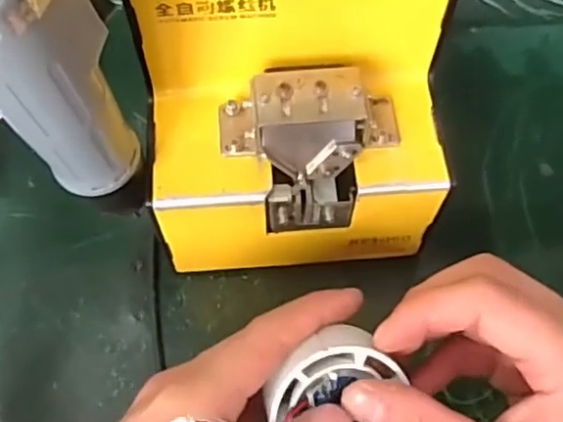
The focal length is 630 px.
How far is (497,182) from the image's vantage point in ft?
1.14

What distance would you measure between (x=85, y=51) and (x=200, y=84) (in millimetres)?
89

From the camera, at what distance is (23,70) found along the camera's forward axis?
162mm

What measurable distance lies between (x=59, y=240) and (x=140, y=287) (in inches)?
1.92

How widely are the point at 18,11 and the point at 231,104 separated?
4.90 inches

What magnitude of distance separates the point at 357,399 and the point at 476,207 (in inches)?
6.02

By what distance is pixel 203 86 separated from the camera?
0.27 meters

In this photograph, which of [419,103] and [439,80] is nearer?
[419,103]

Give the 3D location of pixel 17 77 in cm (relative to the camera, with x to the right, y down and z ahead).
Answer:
(-6.9, -3.5, 16.5)

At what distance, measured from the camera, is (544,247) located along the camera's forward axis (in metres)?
0.33

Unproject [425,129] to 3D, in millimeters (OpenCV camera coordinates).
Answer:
(62, -35, 267)

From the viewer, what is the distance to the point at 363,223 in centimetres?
29.6

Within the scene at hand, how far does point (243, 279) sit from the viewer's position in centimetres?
32.1

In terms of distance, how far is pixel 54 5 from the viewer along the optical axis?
0.515ft

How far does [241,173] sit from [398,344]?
9.1 centimetres

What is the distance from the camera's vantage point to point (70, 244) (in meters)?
0.33

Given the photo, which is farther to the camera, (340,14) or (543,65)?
(543,65)

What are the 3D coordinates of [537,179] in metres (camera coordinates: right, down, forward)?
(0.143, -0.018, 0.350)

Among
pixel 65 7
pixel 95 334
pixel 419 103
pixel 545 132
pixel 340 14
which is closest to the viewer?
pixel 65 7

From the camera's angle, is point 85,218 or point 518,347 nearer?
point 518,347

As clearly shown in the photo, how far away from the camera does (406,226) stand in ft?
0.98

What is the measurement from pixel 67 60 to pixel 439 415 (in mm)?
166

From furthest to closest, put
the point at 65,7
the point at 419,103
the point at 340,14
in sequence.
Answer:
the point at 419,103, the point at 340,14, the point at 65,7
